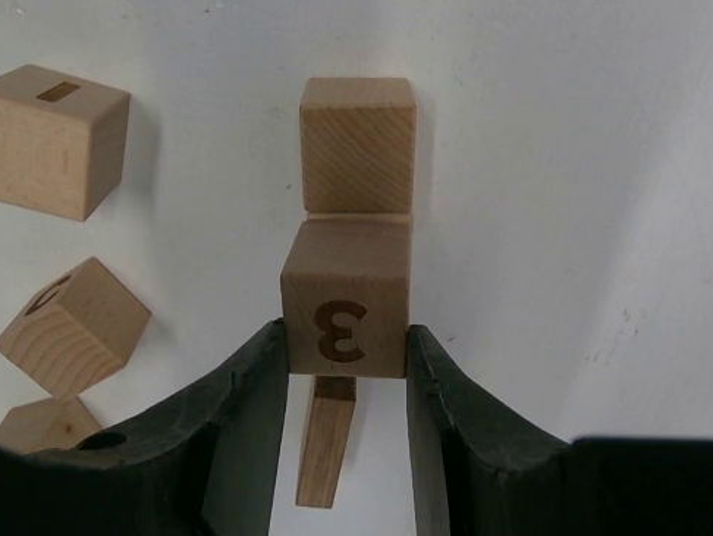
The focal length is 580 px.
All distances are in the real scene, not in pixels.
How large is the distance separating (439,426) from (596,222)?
5.38 inches

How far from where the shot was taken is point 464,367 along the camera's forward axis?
226mm

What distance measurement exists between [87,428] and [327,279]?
0.153 meters

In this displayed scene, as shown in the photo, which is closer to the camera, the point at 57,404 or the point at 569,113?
the point at 569,113

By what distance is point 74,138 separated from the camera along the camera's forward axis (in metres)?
0.147

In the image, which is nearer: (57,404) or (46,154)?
(46,154)

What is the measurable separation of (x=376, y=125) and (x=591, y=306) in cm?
11.6

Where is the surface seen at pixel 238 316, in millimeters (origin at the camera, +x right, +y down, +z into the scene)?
(-43, 18, 212)

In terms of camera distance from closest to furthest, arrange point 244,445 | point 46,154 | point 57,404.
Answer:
1. point 244,445
2. point 46,154
3. point 57,404

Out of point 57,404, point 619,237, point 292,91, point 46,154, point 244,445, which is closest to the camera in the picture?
point 244,445

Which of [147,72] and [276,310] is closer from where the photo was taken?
[147,72]

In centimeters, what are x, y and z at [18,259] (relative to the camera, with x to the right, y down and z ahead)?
(-11.6, -0.3, 19.9)

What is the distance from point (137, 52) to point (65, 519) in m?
0.146

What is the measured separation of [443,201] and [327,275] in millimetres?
69

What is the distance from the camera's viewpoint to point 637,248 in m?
0.198

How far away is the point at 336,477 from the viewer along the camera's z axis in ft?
0.706

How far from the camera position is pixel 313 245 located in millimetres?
144

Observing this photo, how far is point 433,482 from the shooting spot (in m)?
0.080

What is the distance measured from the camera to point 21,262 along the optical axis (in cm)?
19.9

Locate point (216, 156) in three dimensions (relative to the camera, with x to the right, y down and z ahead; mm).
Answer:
(-43, -35, 180)

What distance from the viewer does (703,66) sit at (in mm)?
166

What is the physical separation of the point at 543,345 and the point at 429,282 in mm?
54

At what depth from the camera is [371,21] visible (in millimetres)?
160
